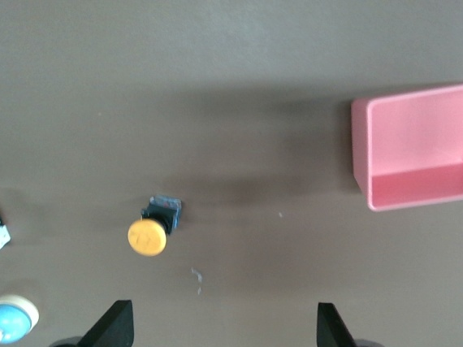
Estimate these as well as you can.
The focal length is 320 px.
tcp to the yellow button along the approach axis, how far
(Unit: cm)
15.1cm
Operator question: is the yellow button on the right of the gripper? Yes or no?
no
I need the approach-axis distance from the fingertips to the pink tub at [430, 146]. (Unit: cm)
20.6cm
By how much, and which way, is the pink tub off to the side of the gripper, in cm?
right: 22.2cm
For the tool to point directly at the pink tub, does it move up or down in the camera picture?
up
